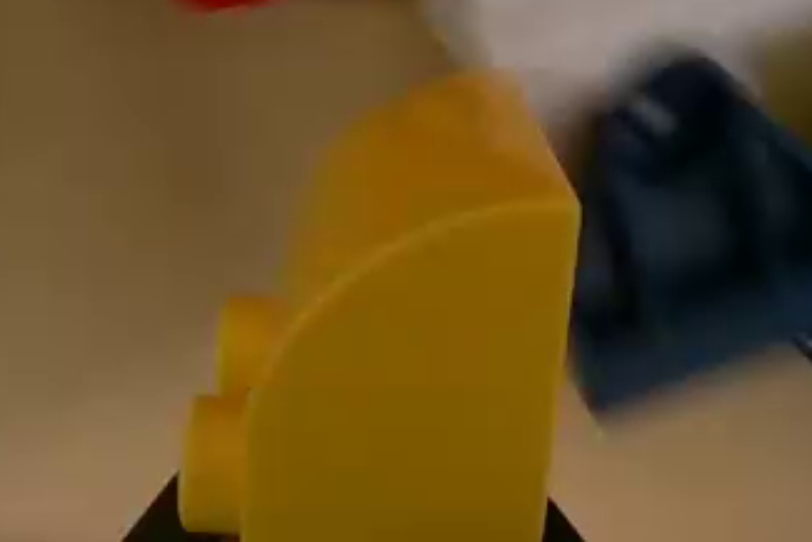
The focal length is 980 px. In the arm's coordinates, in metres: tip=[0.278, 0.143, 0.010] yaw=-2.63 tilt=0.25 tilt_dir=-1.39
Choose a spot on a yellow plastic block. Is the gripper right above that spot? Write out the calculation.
Yellow plastic block: at (368, 448)
Going straight down, the gripper lands at: (353, 510)
Error right in the image ≈ 0.000 m
Error up in the image ≈ 0.020 m
Image right, in the arm's axes = (cos(yaw), sin(yaw)) = (cos(-2.63), sin(-2.63)) = (-0.872, -0.490)
Image up, in the arm's axes = (-sin(yaw), cos(yaw)) = (0.490, -0.872)
Move = error right × image right + error up × image up = 0.000 × (-0.872, -0.490) + 0.020 × (0.490, -0.872) = (0.010, -0.017) m
New position = tip + move = (0.278, 0.143) + (0.010, -0.017) = (0.288, 0.126) m
Distance to move = √(0.010² + (-0.017)²) = 0.01972 m
Lined up (within 0.02 m)? 0.01972 < 0.02, so yes
